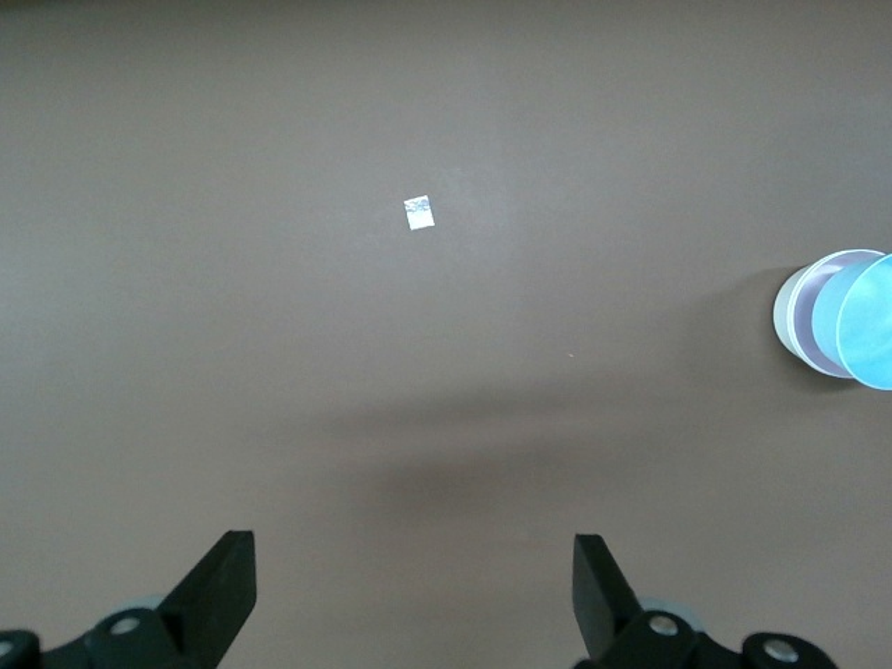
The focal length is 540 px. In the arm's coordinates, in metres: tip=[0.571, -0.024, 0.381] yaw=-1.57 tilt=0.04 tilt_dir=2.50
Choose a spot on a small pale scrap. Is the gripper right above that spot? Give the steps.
Small pale scrap: at (420, 215)
Spot straight below the gripper: (450, 355)
Offset right in the picture: about -0.028 m
Offset up in the picture: about 0.140 m
Picture right, in the arm's axes = (cos(yaw), sin(yaw)) = (cos(-1.57), sin(-1.57)) = (0.001, -1.000)
Picture up, in the arm's axes = (-sin(yaw), cos(yaw)) = (1.000, 0.001)
Move = offset right * picture right + offset up * picture up = -0.028 * (0.001, -1.000) + 0.140 * (1.000, 0.001) = (0.140, 0.028) m
New position = tip + move = (0.571, -0.024) + (0.140, 0.028) = (0.711, 0.004) m
Length of the move = sqrt(0.140^2 + 0.028^2) = 0.143 m
Lined up (within 0.02 m)? 0.143 >= 0.02, so no
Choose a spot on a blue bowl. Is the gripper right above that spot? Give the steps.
Blue bowl: at (869, 303)
Spot straight below the gripper: (450, 355)
Offset right in the picture: about 0.339 m
Offset up in the picture: about 0.053 m
Picture right, in the arm's axes = (cos(yaw), sin(yaw)) = (cos(-1.57), sin(-1.57)) = (0.001, -1.000)
Picture up, in the arm's axes = (-sin(yaw), cos(yaw)) = (1.000, 0.001)
Move = offset right * picture right + offset up * picture up = 0.339 * (0.001, -1.000) + 0.053 * (1.000, 0.001) = (0.053, -0.339) m
New position = tip + move = (0.571, -0.024) + (0.053, -0.339) = (0.624, -0.363) m
Length of the move = sqrt(0.053^2 + (-0.339)^2) = 0.343 m
Lined up (within 0.02 m)? 0.343 >= 0.02, so no
